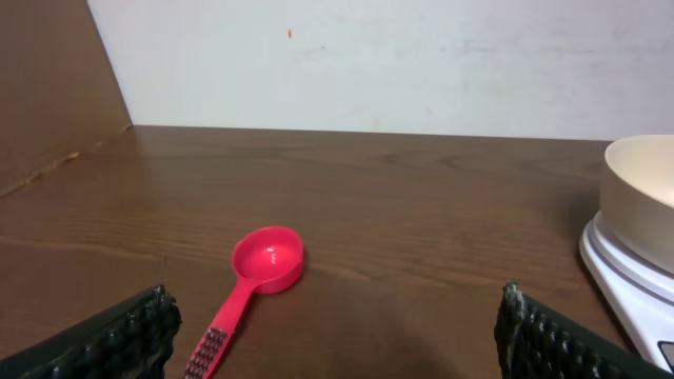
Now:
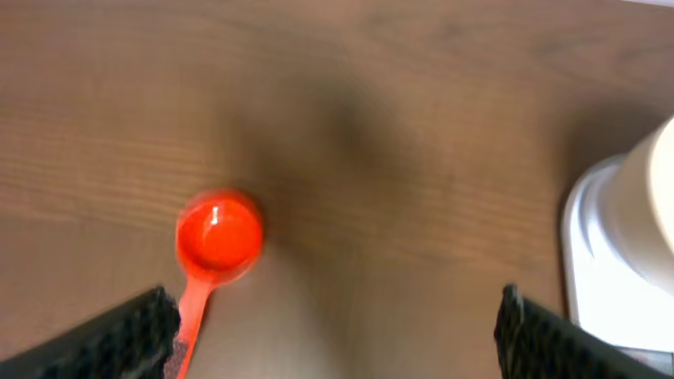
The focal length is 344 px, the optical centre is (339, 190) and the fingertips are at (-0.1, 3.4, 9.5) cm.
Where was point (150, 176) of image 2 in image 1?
[217, 233]
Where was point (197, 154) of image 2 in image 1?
[256, 221]
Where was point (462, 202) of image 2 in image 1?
[481, 247]
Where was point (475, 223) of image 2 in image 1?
[498, 261]
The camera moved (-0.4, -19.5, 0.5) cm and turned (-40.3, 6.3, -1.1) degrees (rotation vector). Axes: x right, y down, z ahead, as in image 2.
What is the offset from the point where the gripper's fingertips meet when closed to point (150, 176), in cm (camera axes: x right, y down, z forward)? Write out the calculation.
Match in image 1: (217, 233)
Lens distortion: small
With the camera's turn undone = (217, 233) rotated by (40.3, -6.3, 1.1) degrees = (144, -44)
Shift in y = -44 - 176 = -220 px
Pixels from centre = -44 - 190 = -234 px
Depth = (focal length · move down - pixels from centre · move ahead) / shift = (344 · (-19.5) - (-234) · 0.5) / (-220) = (-6708 - (-117)) / (-220) = -6591 / (-220) = 30.0 cm
Right of the camera ≈ -16.7 cm
Down from the camera ≈ -1.2 cm
From the fingertips = (right, down, depth) - fingertips = (-16.7, -1.2, 30.0) - (-0.1, 3.4, 9.5) = (-16.6, -4.6, 20.5) cm
Would closing now pinch that exact spot? no
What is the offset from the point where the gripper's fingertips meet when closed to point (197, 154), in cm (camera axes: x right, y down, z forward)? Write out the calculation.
Match in image 1: (256, 221)
Lens distortion: small
With the camera's turn undone = (256, 221) rotated by (40.3, -6.3, 1.1) degrees = (191, -60)
Shift in y = -60 - 154 = -214 px
Pixels from centre = -60 - 190 = -250 px
Depth = (focal length · move down - pixels from centre · move ahead) / shift = (344 · (-19.5) - (-250) · 0.5) / (-214) = (-6708 - (-125)) / (-214) = -6583 / (-214) = 30.8 cm
Right of the camera = (x - centre x) · depth / focal length = (197 - 339) · 30.8 / 344 = -12.7 cm
Down from the camera = (y - centre y) · depth / focal length = (154 - 190) · 30.8 / 344 = -3.2 cm
From the fingertips = (right, down, depth) - fingertips = (-12.7, -3.2, 30.8) - (-0.1, 3.4, 9.5) = (-12.6, -6.6, 21.3) cm
Would closing now pinch that exact spot? no
